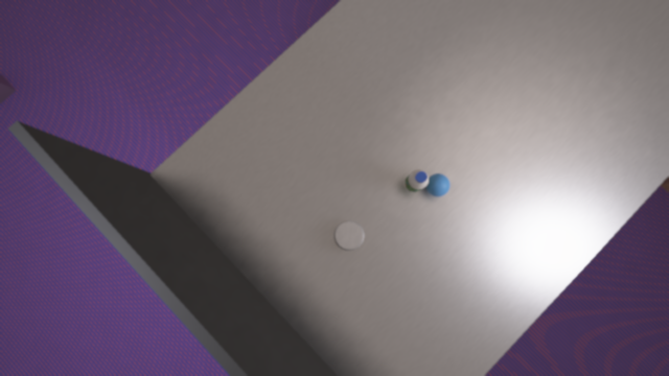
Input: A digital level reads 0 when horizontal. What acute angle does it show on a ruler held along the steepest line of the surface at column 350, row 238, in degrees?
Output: Approximately 0°
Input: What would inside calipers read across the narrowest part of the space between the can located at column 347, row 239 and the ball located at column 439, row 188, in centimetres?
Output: Approximately 21.4 cm
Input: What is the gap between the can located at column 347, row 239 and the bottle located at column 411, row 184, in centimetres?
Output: Approximately 17.3 cm
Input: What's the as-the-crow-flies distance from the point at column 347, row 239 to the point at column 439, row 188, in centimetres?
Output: Approximately 29.1 cm
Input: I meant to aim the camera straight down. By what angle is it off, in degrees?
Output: Approximately 8°
